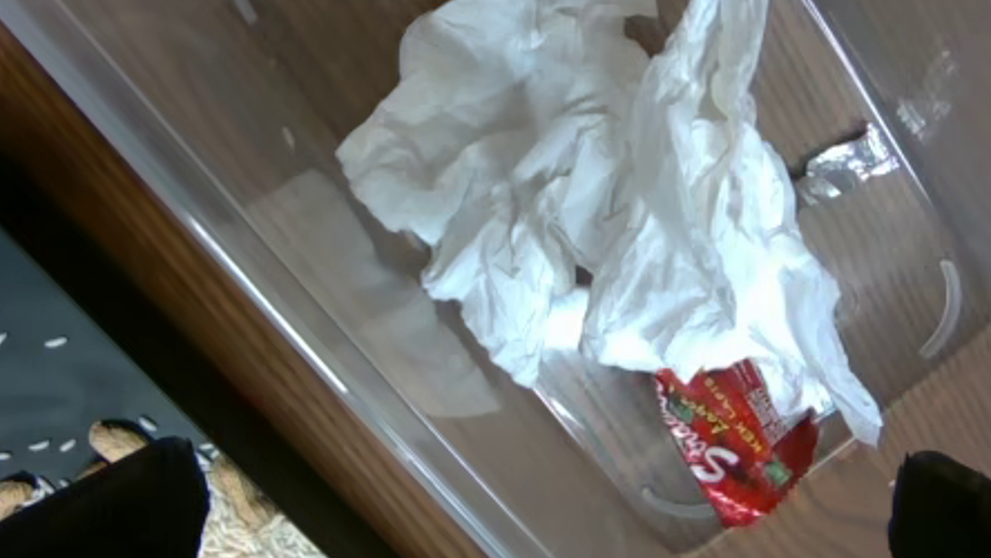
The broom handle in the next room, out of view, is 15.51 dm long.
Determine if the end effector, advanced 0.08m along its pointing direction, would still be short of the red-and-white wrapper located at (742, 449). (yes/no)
Yes

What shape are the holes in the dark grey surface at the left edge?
Small ovals

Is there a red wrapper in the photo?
Yes, there is.

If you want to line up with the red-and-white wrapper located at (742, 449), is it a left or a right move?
Right

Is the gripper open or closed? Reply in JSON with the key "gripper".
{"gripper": "open"}

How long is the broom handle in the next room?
15.51 dm

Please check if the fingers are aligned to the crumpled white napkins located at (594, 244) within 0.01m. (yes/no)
No

